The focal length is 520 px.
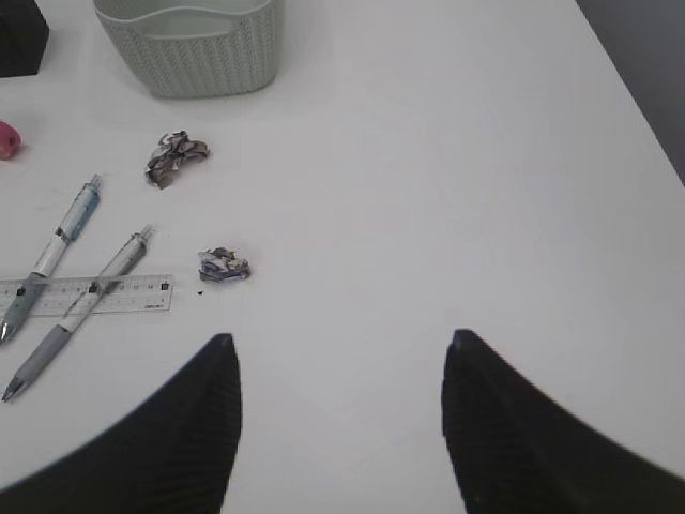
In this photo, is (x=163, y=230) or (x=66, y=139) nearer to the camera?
(x=163, y=230)

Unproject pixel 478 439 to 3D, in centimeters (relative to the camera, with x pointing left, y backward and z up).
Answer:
(-2.4, -9.6, -3.7)

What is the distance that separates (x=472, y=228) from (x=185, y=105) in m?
0.280

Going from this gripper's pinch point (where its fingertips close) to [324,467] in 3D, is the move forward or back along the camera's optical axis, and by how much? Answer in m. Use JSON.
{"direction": "forward", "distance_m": 0.202}

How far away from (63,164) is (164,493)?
442 mm

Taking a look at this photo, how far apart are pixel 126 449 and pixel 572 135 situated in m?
0.466

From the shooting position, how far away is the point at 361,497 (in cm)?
31.5

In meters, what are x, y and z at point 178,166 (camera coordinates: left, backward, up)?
(0.140, -0.443, 0.059)

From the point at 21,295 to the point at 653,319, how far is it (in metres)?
0.444

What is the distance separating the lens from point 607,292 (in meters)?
0.383

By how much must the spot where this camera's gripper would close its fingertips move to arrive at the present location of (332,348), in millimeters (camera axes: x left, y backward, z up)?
(7, -240, -51)

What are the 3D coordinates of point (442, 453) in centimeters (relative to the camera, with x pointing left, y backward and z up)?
(-6.1, -32.7, -13.4)

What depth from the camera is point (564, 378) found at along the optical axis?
1.151 ft

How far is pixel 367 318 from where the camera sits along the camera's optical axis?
14.69 inches

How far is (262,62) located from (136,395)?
0.934ft

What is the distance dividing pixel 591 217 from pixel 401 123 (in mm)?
176

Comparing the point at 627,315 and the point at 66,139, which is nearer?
the point at 627,315

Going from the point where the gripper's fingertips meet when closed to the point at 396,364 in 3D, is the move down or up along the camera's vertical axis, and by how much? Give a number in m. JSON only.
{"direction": "down", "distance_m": 0.061}

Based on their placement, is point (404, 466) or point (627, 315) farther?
point (627, 315)

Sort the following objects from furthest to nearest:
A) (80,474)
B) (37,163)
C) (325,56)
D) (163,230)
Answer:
(325,56) → (37,163) → (163,230) → (80,474)

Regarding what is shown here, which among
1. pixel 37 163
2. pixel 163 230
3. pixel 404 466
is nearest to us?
pixel 404 466

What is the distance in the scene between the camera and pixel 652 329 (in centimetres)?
36.9

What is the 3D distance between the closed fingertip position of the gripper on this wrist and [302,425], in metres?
0.236

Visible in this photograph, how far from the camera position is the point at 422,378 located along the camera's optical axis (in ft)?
1.151

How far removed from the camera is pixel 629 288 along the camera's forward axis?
38.5cm

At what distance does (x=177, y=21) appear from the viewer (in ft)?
1.324

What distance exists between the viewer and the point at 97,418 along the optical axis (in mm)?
338
